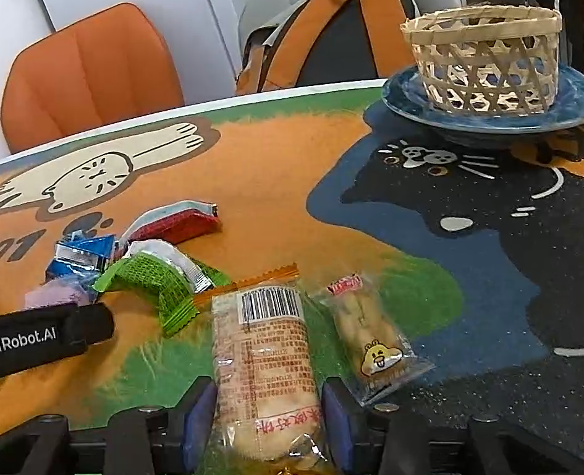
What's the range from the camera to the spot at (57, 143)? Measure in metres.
0.592m.
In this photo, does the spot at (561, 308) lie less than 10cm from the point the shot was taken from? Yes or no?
No.
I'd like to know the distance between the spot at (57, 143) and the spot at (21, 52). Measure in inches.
26.6in.
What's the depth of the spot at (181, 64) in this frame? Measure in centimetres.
111.4cm.
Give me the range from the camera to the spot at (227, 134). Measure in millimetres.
414mm.
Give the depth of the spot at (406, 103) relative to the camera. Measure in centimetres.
29.9cm.
